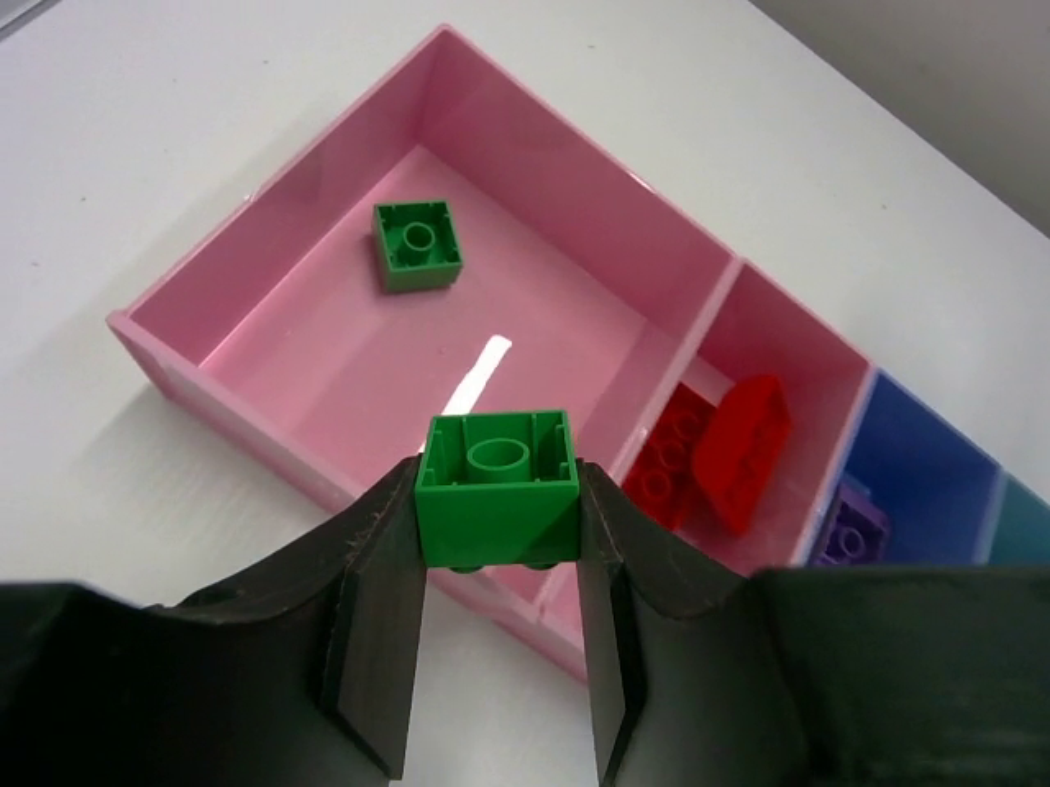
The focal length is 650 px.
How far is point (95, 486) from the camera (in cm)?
22.6
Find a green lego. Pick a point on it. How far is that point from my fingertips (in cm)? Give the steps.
Where the fingertips would meet: at (501, 474), depth ≈ 14.9 cm
Green lego: at (497, 484), depth ≈ 12.4 cm
Ahead = object depth - fingertip depth = 12.4 - 14.9 = -2.5 cm
Right of the fingertips ≈ 0.0 cm
Down from the fingertips ≈ -0.1 cm
Total distance = √(ahead² + right² + down²) = √((-2.5)² + 0.0² + (-0.1)²) = 2.5 cm
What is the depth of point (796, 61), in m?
0.425
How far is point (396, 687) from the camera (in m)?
0.107
